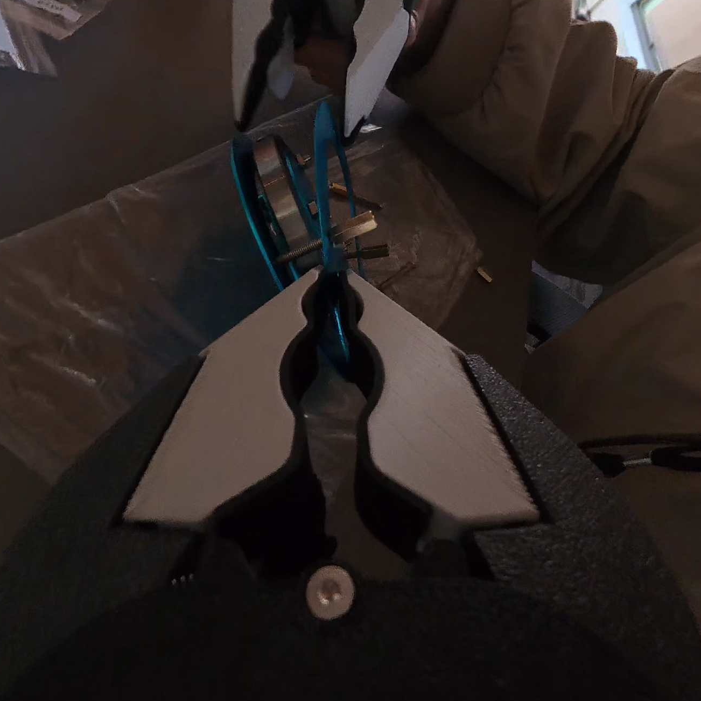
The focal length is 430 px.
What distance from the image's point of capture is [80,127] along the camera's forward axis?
20.1cm

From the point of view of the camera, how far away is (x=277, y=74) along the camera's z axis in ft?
0.728

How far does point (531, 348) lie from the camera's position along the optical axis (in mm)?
528

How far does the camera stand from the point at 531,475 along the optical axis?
7.3 centimetres

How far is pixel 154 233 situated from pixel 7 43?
112 millimetres

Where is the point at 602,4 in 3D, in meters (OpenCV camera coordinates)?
(2.511, -3.458, 4.091)

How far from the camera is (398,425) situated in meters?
0.080

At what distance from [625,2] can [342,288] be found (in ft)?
18.560

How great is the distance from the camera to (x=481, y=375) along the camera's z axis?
9.2cm

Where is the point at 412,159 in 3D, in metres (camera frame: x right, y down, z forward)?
(0.050, -0.157, 0.342)

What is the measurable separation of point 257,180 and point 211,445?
0.113 m

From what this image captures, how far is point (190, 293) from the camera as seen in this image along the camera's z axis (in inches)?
8.05

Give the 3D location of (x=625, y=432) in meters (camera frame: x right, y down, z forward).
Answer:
(0.186, 0.053, 0.307)

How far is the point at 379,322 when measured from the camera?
106 mm

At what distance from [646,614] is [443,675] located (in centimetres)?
2.8

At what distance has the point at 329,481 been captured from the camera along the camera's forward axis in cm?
21.1

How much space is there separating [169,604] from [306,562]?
0.152 m
